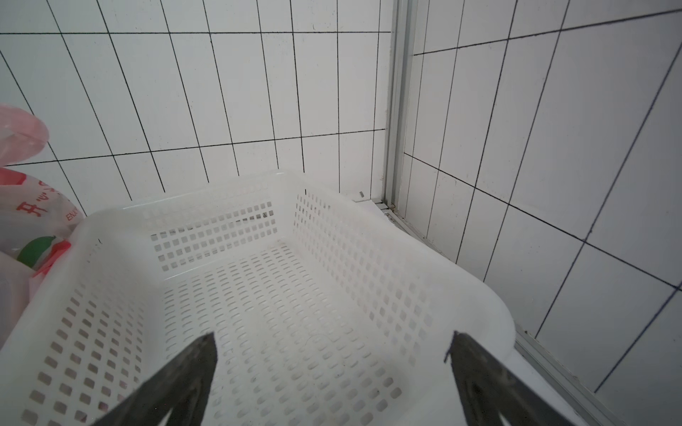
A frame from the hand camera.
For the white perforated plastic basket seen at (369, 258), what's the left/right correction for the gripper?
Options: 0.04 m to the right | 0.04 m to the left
0.04 m to the right

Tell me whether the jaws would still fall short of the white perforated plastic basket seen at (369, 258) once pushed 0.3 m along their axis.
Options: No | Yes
No

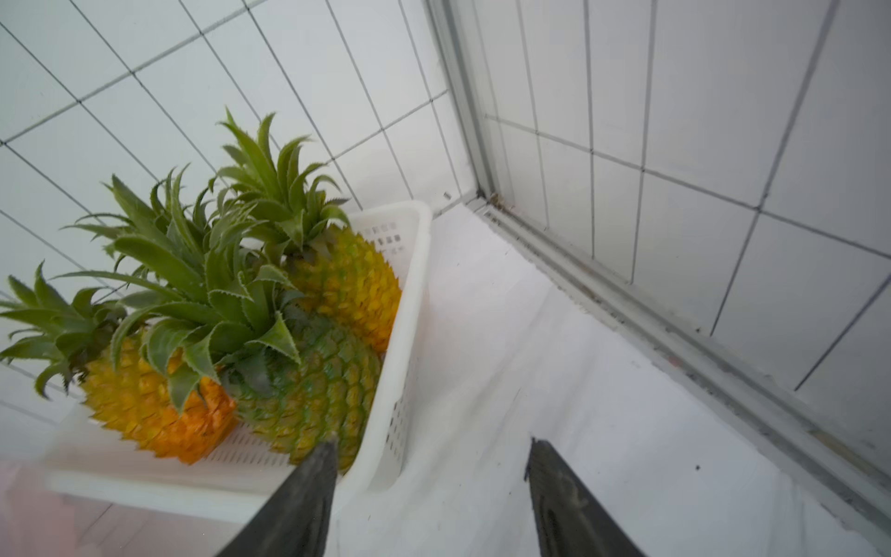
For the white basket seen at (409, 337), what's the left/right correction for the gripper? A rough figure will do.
0.02 m to the left

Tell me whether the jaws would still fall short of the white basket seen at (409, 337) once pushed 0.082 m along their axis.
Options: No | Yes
Yes

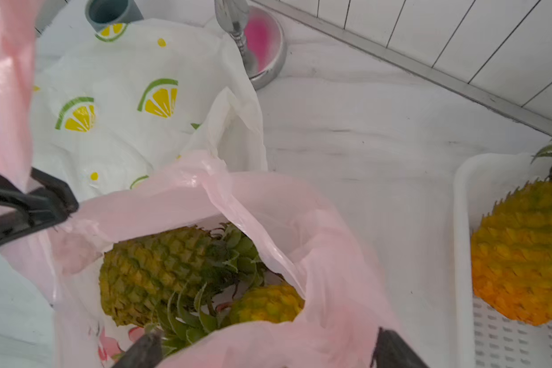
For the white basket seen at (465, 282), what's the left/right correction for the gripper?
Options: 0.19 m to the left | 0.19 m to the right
0.19 m to the right

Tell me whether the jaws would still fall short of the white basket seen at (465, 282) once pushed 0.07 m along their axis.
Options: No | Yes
Yes

